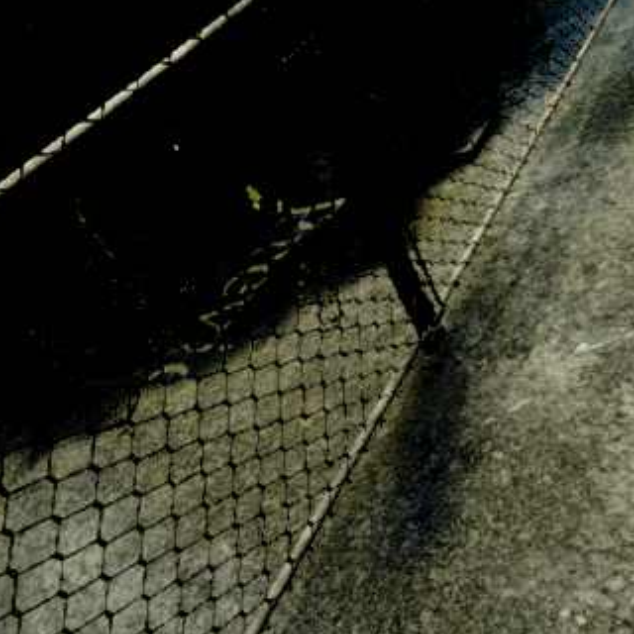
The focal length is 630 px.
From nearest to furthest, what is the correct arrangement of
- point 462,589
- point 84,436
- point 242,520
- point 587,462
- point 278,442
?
point 462,589 → point 587,462 → point 242,520 → point 278,442 → point 84,436

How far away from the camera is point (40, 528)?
3066 millimetres

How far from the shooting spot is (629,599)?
5.19 ft

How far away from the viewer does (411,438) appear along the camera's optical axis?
2382 millimetres

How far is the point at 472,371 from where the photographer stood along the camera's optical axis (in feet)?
8.31

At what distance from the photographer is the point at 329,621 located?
6.20 ft

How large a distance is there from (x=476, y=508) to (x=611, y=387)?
63 cm

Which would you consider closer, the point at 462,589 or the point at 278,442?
the point at 462,589

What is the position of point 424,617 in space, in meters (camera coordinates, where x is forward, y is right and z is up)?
(1.77, 0.31, -0.88)

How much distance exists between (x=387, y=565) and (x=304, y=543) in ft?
0.93

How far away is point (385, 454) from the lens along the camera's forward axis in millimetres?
2376

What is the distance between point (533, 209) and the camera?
3.31m

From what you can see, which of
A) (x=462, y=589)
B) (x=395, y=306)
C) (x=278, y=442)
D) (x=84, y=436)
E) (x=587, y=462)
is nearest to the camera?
(x=462, y=589)

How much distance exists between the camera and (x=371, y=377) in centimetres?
281

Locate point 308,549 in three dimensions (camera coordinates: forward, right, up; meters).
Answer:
(2.04, -0.03, -0.79)

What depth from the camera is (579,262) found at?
282 centimetres

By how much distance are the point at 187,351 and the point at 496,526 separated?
2.43 metres

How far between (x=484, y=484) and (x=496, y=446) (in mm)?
163

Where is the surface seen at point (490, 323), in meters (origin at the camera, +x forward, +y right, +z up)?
(2.73, 0.73, -0.05)

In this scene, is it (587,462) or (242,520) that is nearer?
(587,462)

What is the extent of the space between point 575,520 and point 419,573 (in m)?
0.49

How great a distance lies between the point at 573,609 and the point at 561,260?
166 centimetres

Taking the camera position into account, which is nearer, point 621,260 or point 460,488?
point 460,488
